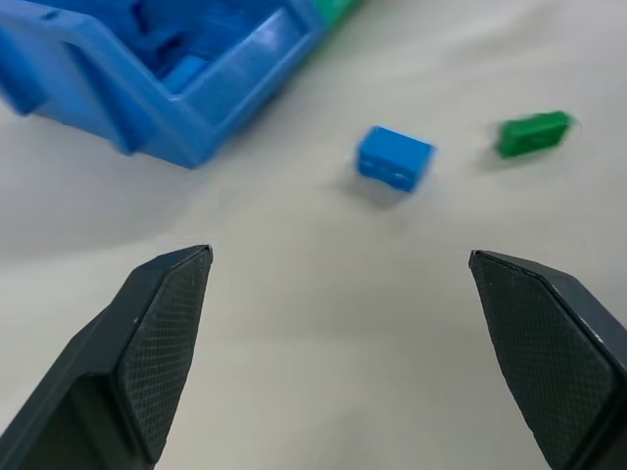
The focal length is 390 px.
How much distance lies between point (118, 46) and point (616, 340), point to point?
A. 1.3 inches B. 3.9 inches C. 2.2 inches D. 6.9 inches
D
Give an estimate of the distance between point (164, 40) and point (364, 453).
A. 5.5 inches B. 18.9 inches C. 10.2 inches
C
Point (414, 237) is it farther from camera than point (616, 340)?
A. Yes B. No
A
Find the depth of point (148, 41).
A. 9.7 inches B. 5.3 inches C. 17.8 inches D. 2.9 inches
A
does point (364, 453) sit closer to the lens than point (147, 161) does
A. Yes B. No
A
Compare the depth of point (118, 46) and point (164, 40); which is closer to the camera?
A. point (164, 40) B. point (118, 46)
B
